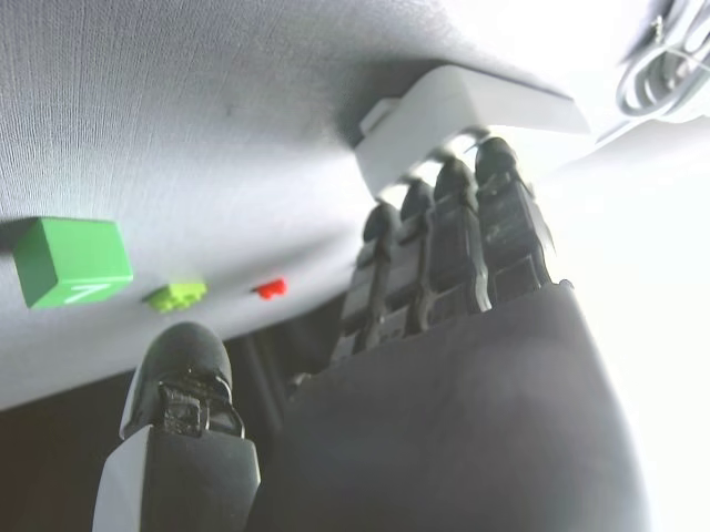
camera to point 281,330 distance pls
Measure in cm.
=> 85.2 centimetres.
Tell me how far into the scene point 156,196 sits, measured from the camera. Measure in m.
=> 0.164 metres.
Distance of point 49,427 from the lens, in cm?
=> 51.9 centimetres.
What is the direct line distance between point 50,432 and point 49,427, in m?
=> 0.008 metres.
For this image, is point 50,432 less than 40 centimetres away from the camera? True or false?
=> False.
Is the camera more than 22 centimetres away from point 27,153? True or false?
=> False.
